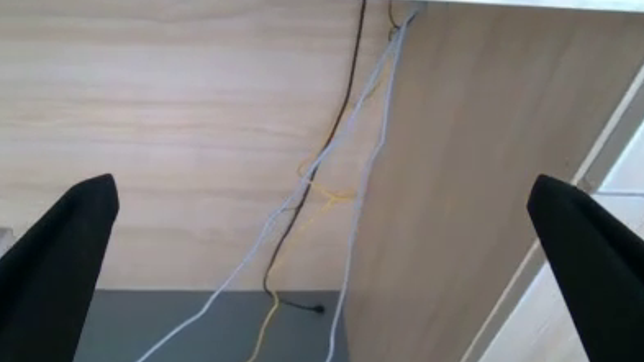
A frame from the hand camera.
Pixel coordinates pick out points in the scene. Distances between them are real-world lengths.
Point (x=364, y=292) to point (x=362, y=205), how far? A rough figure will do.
17 cm.
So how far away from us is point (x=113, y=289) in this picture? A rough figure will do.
119 cm.
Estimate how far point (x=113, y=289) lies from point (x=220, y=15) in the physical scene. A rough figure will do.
70 cm.
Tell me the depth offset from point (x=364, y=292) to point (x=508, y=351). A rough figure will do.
-49 cm.
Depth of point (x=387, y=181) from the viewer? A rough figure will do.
89 cm.
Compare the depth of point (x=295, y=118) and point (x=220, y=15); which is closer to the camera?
Point (x=220, y=15).
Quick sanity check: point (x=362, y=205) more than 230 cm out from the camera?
No.
